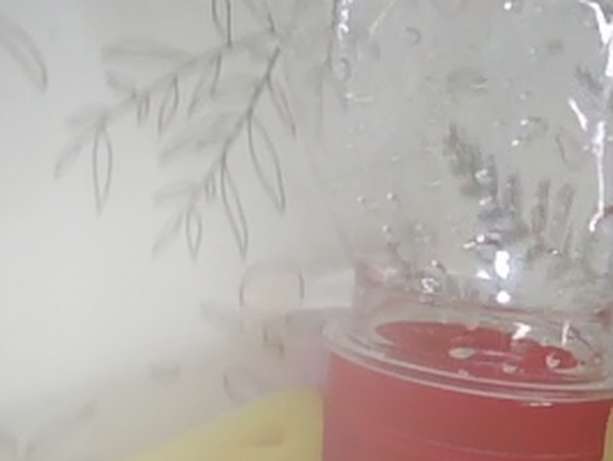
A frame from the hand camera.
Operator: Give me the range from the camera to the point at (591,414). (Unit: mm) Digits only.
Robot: 84
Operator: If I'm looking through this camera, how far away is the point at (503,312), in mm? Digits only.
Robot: 92
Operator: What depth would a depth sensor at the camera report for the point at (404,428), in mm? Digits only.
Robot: 84
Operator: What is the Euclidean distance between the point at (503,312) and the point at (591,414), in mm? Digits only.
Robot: 13
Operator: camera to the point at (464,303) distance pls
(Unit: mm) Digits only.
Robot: 92
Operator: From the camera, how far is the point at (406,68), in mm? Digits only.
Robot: 92
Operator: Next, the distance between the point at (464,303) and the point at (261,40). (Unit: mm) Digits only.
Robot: 39
